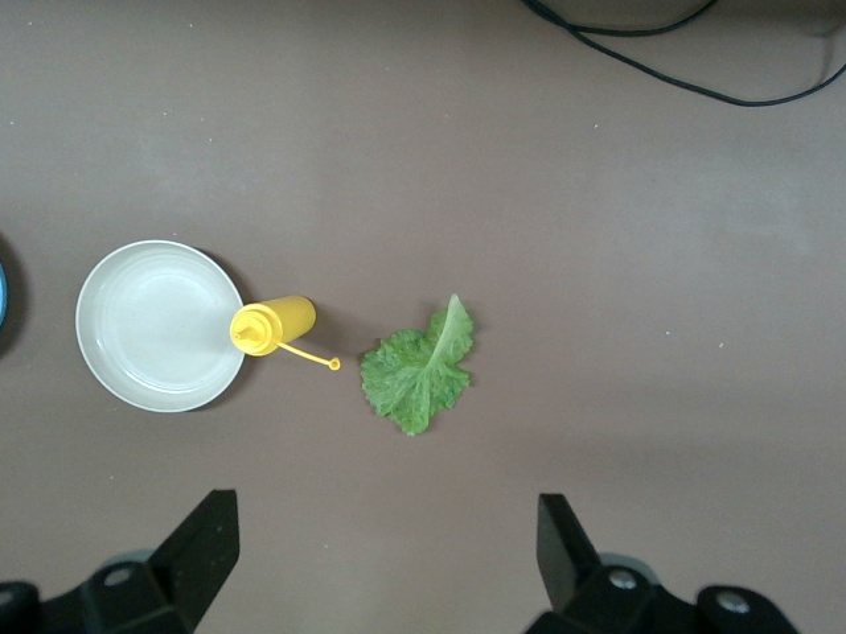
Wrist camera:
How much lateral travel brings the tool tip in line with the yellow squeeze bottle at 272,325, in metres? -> 0.122 metres to the left, more or less.
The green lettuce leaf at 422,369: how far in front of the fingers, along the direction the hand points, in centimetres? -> Looks like 42.0 centimetres.
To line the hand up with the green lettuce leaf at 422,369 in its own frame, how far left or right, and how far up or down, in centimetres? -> The gripper should go 1.0 centimetres to the right and 4.6 centimetres down.
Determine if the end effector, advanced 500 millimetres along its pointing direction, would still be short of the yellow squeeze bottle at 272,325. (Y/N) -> N
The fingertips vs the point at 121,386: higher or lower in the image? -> In the image, the fingertips appear lower than the point at 121,386.
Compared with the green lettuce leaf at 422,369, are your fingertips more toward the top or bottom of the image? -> The fingertips are closer to the bottom edge than the green lettuce leaf at 422,369.
